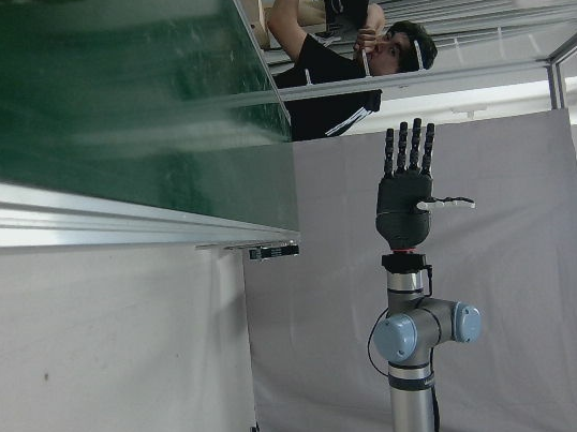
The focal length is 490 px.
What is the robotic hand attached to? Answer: The end of a robot arm
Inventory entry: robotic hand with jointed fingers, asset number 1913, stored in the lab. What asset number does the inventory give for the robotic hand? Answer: Asset number 1913
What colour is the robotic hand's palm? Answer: Black
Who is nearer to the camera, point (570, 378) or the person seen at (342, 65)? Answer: point (570, 378)
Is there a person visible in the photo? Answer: Yes, a person with dark hair is visible near the top.
